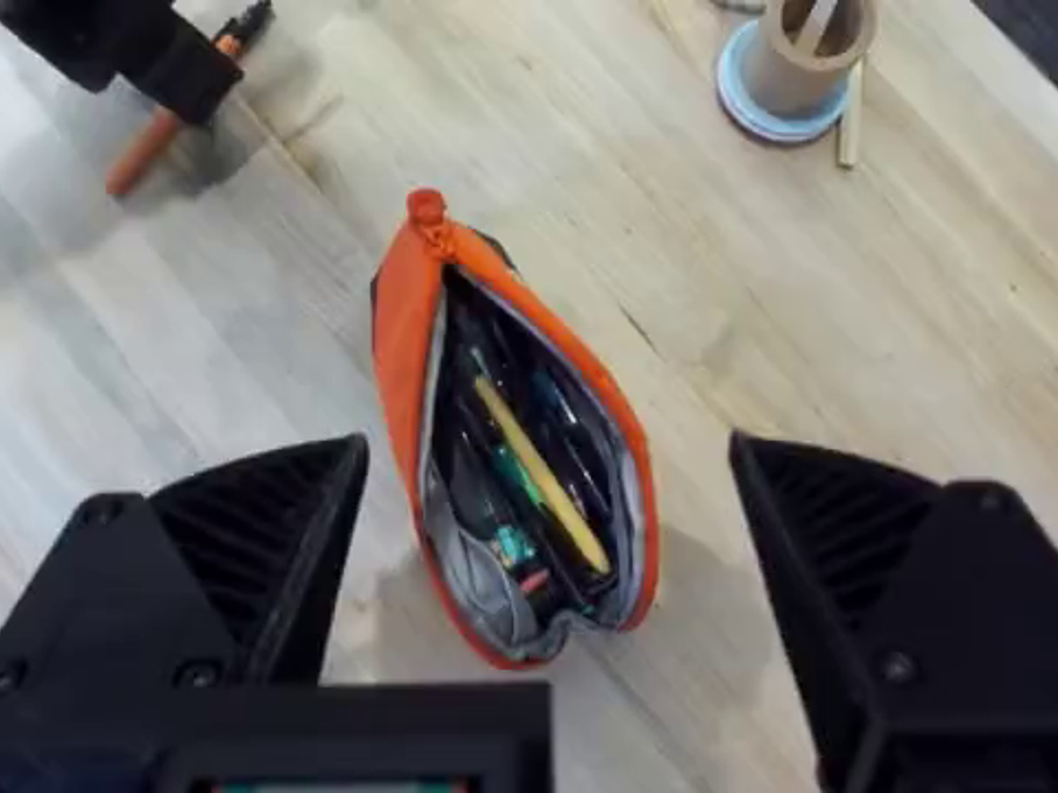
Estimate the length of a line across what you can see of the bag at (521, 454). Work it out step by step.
Physical size ≈ 20.0 cm
Endpoints: (453, 221), (572, 627)
Size in the image = √((572 − 453)² + (627 − 221)²) = 423 px
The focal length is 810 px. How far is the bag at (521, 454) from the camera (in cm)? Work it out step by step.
Depth = focal length × physical size / size in the image = 810 × 20.0 / 423 = 38.3 cm
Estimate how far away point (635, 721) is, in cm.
41.1
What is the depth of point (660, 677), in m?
0.416
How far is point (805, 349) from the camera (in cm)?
46.0
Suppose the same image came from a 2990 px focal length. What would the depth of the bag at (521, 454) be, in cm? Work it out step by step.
Depth = focal length × physical size / size in the image = 2990 × 20.0 / 423 = 141.4 cm
